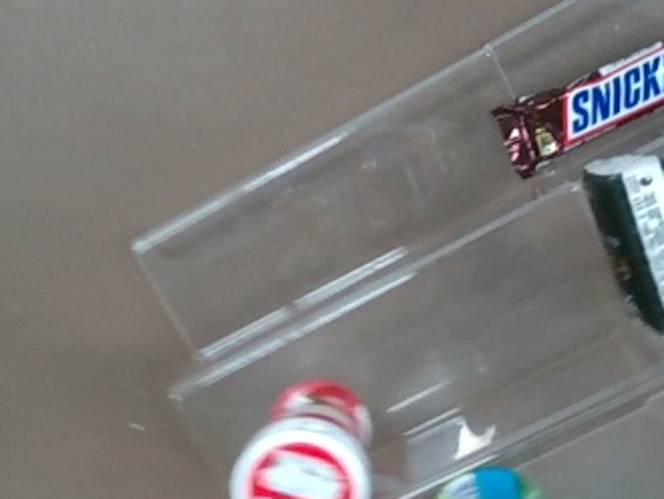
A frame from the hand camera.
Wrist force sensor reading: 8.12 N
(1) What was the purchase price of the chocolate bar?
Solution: The price cannot be determined from the photo.
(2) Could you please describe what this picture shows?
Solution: The picture shows a clear tiered holder on a brownish surface, with a wrapped chocolate bar, a dark package, a red and white item and a partly visible blue and green item.
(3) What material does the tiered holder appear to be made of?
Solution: Clear plastic, possibly acrylic.
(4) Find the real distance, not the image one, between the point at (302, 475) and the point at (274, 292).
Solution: 18.1 centimetres.
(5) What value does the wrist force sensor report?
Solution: 8.12 N.
